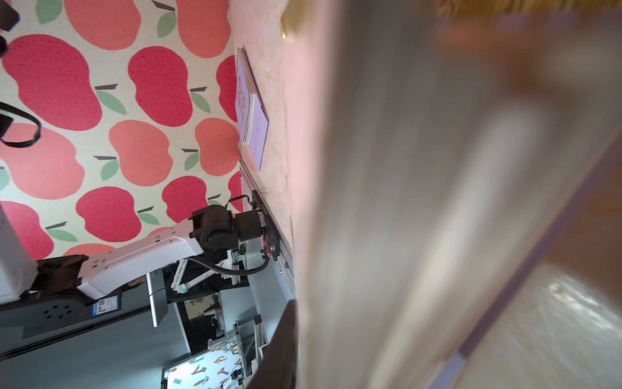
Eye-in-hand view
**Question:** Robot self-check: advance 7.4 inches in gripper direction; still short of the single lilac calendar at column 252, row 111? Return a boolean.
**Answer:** true

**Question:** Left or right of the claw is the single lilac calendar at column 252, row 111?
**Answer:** I'm going with left.

